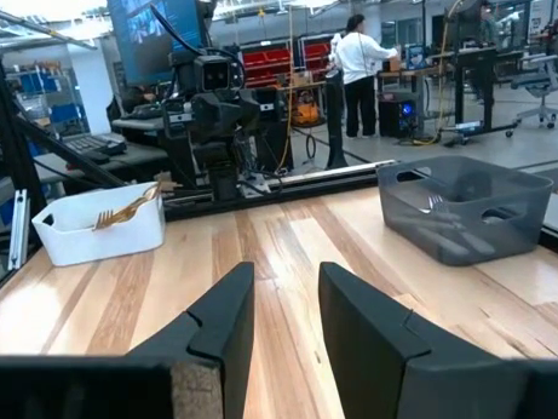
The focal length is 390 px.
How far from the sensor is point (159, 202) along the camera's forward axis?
25.72 inches

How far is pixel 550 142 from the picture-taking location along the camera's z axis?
4.059 metres

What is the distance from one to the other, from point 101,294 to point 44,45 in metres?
4.408

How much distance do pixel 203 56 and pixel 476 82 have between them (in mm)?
4803

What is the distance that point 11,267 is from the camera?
611 millimetres

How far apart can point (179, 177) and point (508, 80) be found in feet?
16.248

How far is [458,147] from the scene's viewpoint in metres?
4.302

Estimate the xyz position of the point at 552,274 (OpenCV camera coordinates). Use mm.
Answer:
(289, 69, 437)

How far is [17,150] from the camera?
25.71 inches

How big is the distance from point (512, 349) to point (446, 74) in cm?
495.1

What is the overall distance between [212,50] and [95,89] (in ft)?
13.472

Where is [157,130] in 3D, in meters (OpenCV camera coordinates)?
(-0.363, -0.237, 1.153)

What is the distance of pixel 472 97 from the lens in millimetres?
4865

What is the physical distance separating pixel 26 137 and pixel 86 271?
0.283 m

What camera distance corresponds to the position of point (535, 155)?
3702mm

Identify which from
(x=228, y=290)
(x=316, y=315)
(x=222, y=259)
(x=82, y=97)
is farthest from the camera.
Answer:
(x=82, y=97)

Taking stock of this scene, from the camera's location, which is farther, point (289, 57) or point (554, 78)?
point (554, 78)

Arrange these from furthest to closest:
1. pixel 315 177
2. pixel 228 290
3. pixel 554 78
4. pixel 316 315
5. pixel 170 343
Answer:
pixel 554 78
pixel 315 177
pixel 316 315
pixel 228 290
pixel 170 343

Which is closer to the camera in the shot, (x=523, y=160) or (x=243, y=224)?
(x=243, y=224)

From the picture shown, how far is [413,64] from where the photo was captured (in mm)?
4667

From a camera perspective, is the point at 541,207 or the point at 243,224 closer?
the point at 541,207

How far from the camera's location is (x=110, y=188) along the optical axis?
72.2cm

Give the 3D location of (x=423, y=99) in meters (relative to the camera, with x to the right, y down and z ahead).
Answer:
(1.659, -1.271, 4.693)
